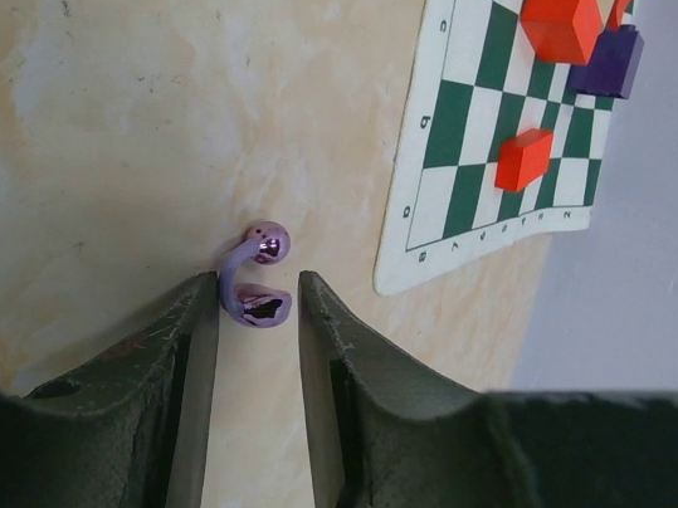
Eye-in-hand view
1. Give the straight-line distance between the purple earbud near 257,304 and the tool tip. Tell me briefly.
roughly 0.8 centimeters
